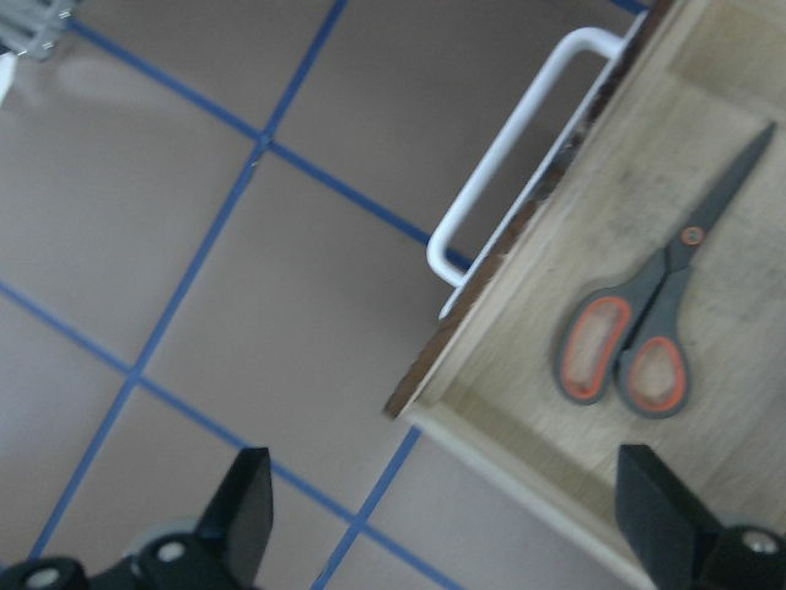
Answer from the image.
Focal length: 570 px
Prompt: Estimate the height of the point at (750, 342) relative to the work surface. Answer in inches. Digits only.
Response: 4.8

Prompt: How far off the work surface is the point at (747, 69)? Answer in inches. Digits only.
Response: 5.0

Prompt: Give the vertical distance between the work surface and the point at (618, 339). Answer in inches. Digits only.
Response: 4.6

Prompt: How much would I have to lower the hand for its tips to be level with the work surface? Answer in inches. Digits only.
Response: 12.4

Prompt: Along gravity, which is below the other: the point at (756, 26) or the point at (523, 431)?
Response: point at (523, 431)

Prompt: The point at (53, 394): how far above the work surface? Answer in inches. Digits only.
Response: 0.0

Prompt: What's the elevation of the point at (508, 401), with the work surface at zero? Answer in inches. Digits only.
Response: 4.2

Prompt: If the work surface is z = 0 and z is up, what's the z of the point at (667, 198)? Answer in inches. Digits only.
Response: 4.7

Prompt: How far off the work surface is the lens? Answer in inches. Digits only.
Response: 18.8

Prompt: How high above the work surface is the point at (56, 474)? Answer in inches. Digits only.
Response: 0.0

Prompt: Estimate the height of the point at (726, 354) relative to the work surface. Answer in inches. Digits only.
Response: 4.7

